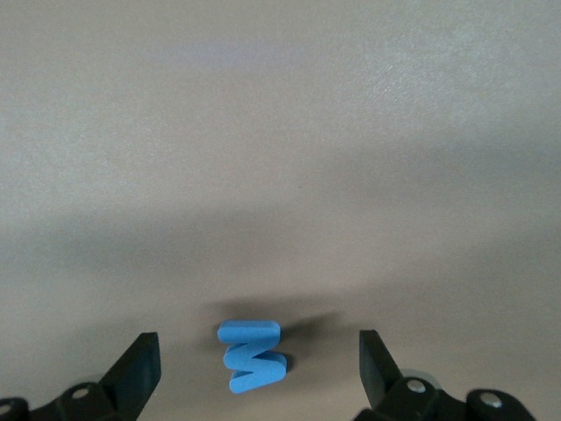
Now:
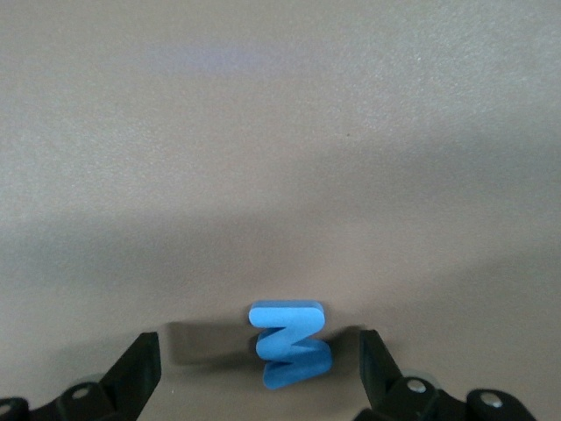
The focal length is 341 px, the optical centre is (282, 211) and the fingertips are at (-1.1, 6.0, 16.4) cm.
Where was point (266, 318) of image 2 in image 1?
[230, 336]
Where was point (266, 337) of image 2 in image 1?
[231, 350]
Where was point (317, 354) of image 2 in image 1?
[274, 365]
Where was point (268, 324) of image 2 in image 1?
[233, 341]
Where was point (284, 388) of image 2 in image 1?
[247, 392]
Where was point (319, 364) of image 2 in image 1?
[276, 373]
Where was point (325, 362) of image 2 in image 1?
[281, 371]
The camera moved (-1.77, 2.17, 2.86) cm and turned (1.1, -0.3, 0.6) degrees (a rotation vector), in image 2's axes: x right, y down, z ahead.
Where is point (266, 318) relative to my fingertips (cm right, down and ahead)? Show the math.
Same point in image 1: (230, 336)
Lens distortion: small
With the camera's turn undone = (230, 336) rotated by (-1.1, 0.3, -0.6) degrees = (233, 344)
Parallax in x = 233 − 266 = -33 px
Pixels from centre = 233 − 282 = -49 px
Depth = (focal length × move right − pixels from centre × move ahead) / parallax = (341 × (-1.77) − (-49) × 2.86) / (-33) = (-603.57 − (-140.14)) / (-33) = -463.43 / (-33) = 14.0 cm
Right of the camera = (x − centre x) × depth / focal length = (266 − 282) × 14.0 / 341 = -0.7 cm
Down from the camera = (y − centre y) × depth / focal length = (318 − 211) × 14.0 / 341 = 4.4 cm
Offset = (right, down, depth) − fingertips = (-0.7, 4.4, 14.0) − (-1.1, 6.0, 16.4) = (0.4, -1.6, -2.4) cm
Between the fingers? maybe
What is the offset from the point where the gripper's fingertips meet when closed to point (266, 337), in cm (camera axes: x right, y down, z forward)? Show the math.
Same point in image 1: (231, 350)
Lens distortion: small
With the camera's turn undone = (231, 350) rotated by (-1.1, 0.3, -0.6) degrees = (234, 358)
Parallax in x = 234 − 266 = -32 px
Pixels from centre = 234 − 282 = -48 px
Depth = (focal length × move right − pixels from centre × move ahead) / parallax = (341 × (-1.77) − (-48) × 2.86) / (-32) = (-603.57 − (-137.28)) / (-32) = -466.29 / (-32) = 14.6 cm
Right of the camera = (x − centre x) × depth / focal length = (266 − 282) × 14.6 / 341 = -0.7 cm
Down from the camera = (y − centre y) × depth / focal length = (337 − 211) × 14.6 / 341 = 5.4 cm
Offset = (right, down, depth) − fingertips = (-0.7, 5.4, 14.6) − (-1.1, 6.0, 16.4) = (0.4, -0.6, -1.8) cm
Between the fingers? yes
